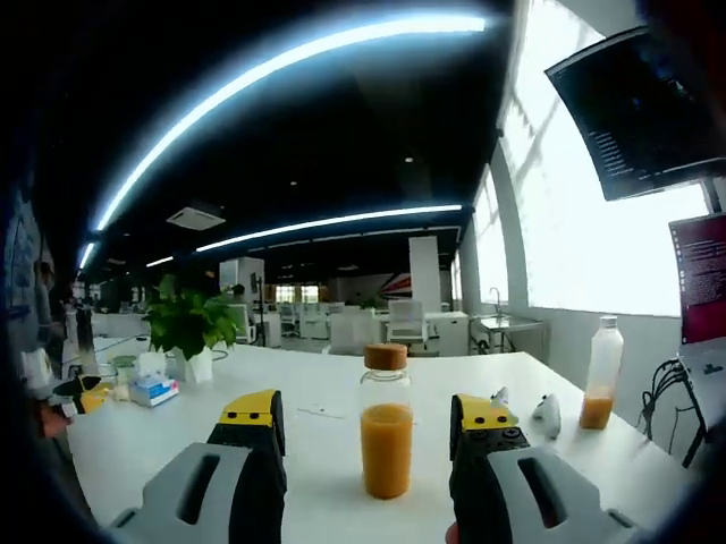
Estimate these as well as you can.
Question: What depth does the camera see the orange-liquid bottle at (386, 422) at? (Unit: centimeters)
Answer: 24 cm

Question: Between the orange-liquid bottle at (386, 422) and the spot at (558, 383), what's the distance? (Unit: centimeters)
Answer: 60 cm

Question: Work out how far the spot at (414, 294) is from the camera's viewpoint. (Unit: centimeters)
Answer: 498 cm

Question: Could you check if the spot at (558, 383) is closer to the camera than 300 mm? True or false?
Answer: False

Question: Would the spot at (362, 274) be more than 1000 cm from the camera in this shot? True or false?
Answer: False

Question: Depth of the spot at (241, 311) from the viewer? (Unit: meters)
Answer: 2.96 m

